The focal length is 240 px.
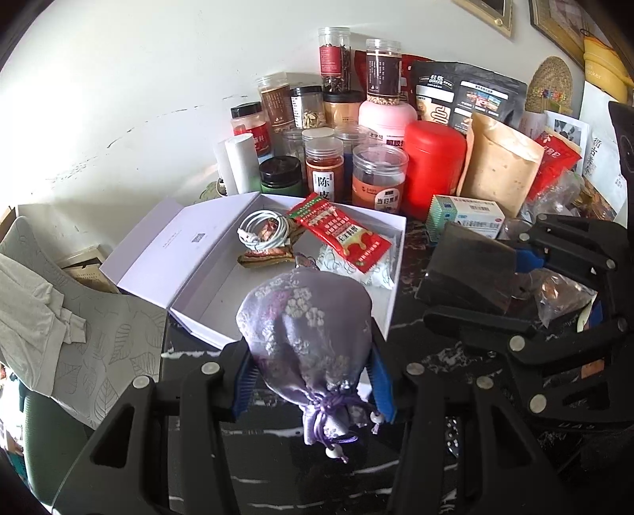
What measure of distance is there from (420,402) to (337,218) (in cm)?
27.5

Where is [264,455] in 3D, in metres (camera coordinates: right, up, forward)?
(-0.048, -0.199, 0.178)

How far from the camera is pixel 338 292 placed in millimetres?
102

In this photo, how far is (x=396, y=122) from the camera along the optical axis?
34.7 cm

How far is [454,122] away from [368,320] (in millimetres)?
410

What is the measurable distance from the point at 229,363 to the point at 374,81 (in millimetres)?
428

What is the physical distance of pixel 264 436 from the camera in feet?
0.633

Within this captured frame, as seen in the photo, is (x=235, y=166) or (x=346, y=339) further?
(x=235, y=166)

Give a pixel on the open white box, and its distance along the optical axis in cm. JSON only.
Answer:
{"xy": [222, 269], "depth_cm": 31.8}

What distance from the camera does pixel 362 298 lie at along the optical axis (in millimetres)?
105

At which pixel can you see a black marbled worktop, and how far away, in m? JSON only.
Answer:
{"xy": [408, 325], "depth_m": 0.270}

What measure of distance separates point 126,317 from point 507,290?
35.27 inches

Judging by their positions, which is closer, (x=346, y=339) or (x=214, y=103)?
(x=346, y=339)

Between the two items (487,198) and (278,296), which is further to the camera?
(487,198)

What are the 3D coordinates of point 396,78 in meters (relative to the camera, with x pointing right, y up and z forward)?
(0.139, 0.294, 0.308)

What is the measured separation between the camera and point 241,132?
1.358ft

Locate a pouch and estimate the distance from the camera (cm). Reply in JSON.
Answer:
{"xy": [305, 325], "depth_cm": 8.9}

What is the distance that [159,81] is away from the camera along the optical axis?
33.3cm

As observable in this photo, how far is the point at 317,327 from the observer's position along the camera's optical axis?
0.290ft

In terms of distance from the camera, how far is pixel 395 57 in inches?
11.06
